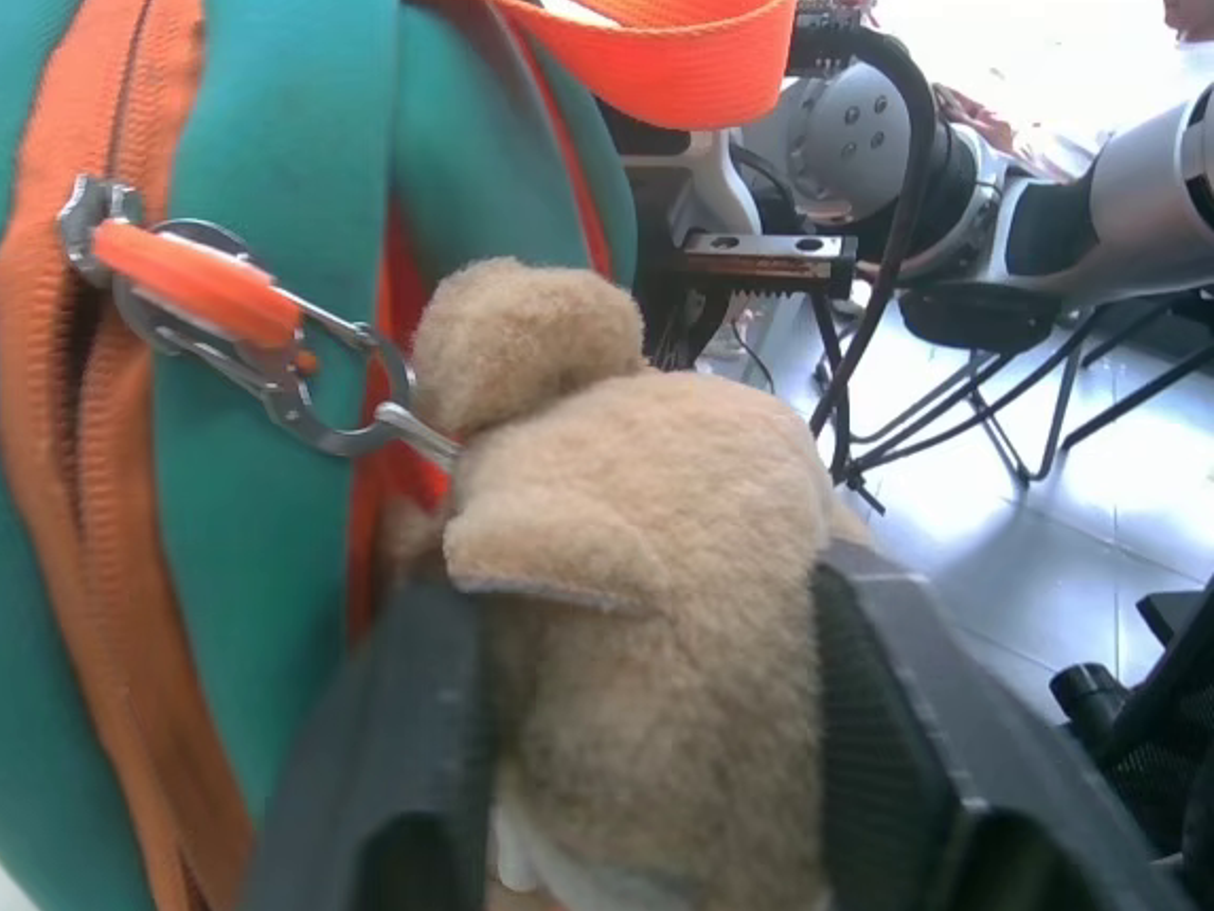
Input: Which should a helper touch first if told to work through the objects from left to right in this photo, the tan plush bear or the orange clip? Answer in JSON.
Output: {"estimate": "the orange clip"}
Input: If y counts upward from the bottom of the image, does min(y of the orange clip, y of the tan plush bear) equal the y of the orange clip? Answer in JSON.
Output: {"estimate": "no"}
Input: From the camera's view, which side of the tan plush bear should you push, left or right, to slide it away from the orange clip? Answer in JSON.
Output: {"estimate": "left"}
